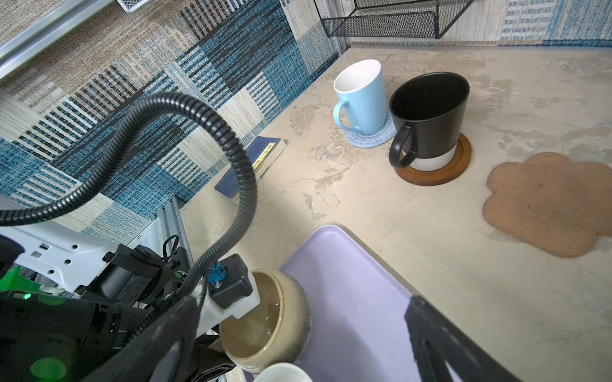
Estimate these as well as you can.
Distance between end-effector fingertips and the brown disc?
Answer:
30.4 cm
gripper has to go right for the blue-grey coaster located at (375, 139)?
Answer:
Yes
If the gripper were to line up with the tan paw-shaped coaster located at (549, 203), would it shift left or right?
Answer:
Right
